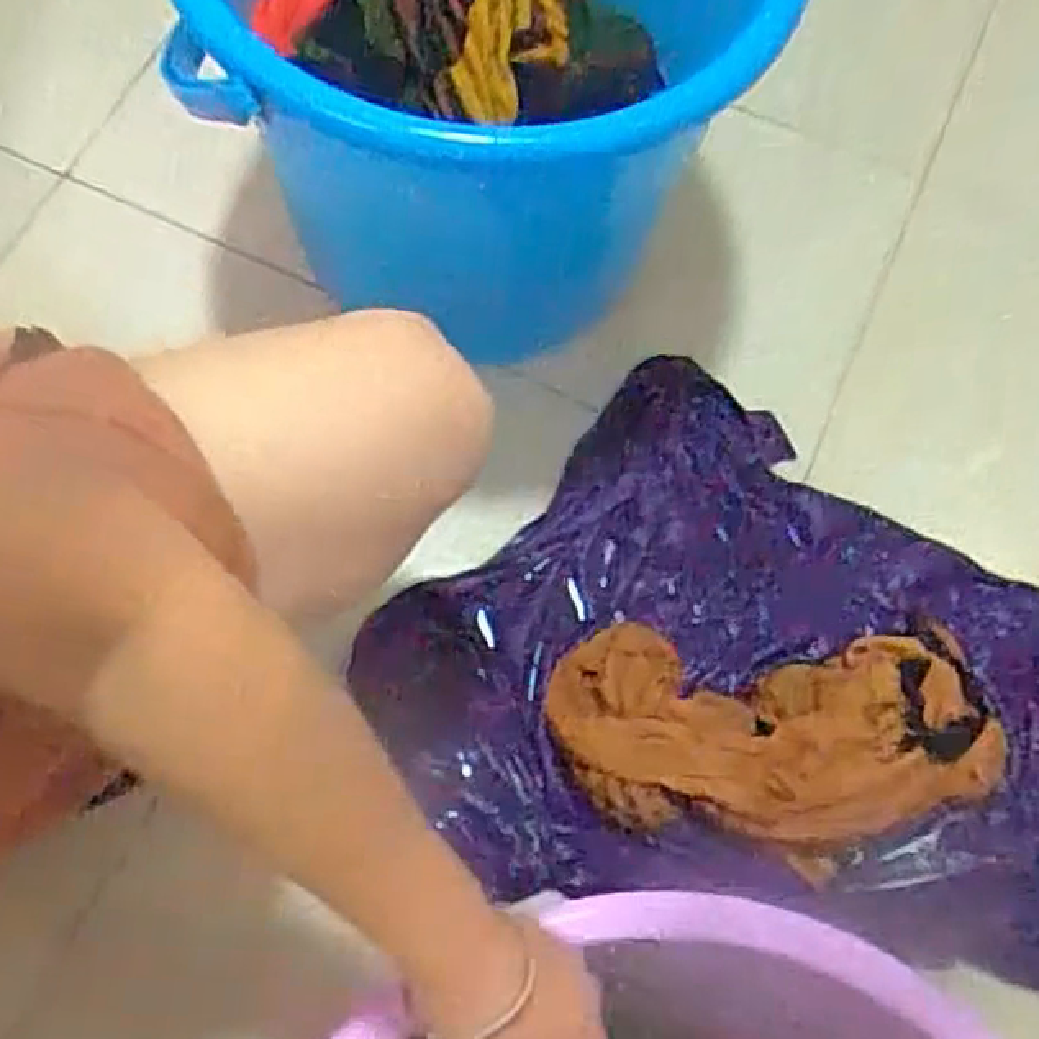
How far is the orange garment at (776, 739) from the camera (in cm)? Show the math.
Edges: (555, 739), (1006, 742)
Real span ≈ 27.6 cm
Apparent span = √((1006 - 555)² + (742 - 739)²) = 451 px
Focal length ≈ 1090 px
Distance from the camera = focal length × real span / apparent span = 1090 × 27.6 / 451 = 66.7 cm
